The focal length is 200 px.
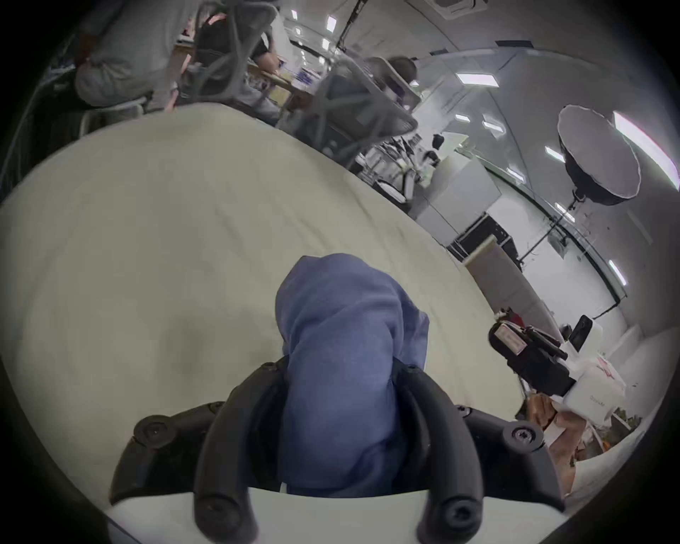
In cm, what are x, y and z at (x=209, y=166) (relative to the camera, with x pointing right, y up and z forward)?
(-23.3, 18.9, 27.7)

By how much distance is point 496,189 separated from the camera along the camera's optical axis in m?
2.73

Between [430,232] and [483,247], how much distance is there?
7.286ft

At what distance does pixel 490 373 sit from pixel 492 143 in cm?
853.2

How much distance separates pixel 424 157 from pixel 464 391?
3.15m

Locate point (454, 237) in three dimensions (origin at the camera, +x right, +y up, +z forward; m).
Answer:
(2.238, 0.689, 3.518)

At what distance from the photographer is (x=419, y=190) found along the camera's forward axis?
3.50 m

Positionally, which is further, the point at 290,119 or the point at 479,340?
the point at 290,119

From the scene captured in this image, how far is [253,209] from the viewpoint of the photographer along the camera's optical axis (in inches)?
11.03

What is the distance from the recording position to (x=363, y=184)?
3.059 ft

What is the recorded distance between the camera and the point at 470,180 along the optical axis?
273.6cm

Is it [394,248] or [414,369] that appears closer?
[414,369]

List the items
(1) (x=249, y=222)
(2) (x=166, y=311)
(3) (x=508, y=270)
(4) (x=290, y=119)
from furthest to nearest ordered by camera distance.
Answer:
(3) (x=508, y=270) → (4) (x=290, y=119) → (1) (x=249, y=222) → (2) (x=166, y=311)

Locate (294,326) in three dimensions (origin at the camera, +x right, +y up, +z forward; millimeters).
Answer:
(-25, -29, 105)

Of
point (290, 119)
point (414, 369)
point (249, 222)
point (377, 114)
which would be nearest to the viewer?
point (414, 369)

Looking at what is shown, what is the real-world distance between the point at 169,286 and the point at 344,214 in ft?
1.36

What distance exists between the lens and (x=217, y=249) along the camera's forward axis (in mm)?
194

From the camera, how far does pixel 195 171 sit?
0.808 feet

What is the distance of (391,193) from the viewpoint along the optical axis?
2.90 m

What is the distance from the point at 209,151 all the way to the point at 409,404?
48.9 centimetres

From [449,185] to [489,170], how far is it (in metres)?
5.98

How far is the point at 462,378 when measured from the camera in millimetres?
337

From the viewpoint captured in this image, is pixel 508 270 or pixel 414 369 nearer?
pixel 414 369
